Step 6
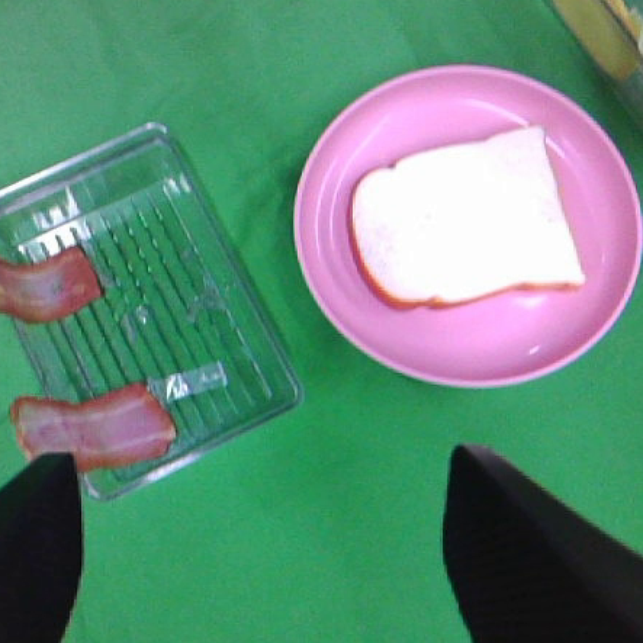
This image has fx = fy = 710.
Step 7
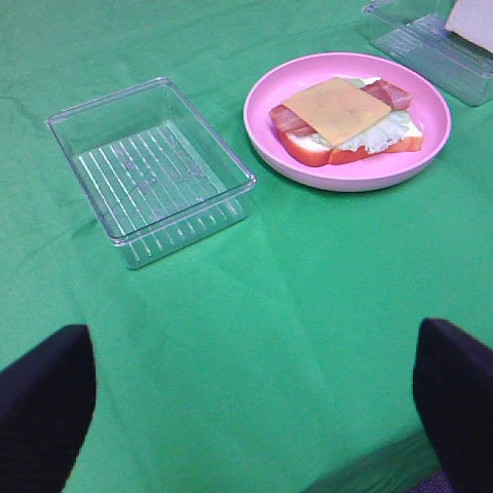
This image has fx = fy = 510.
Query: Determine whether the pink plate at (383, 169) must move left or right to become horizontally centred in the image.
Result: left
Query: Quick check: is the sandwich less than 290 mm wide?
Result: yes
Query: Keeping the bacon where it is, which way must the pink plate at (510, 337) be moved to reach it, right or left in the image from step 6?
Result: left
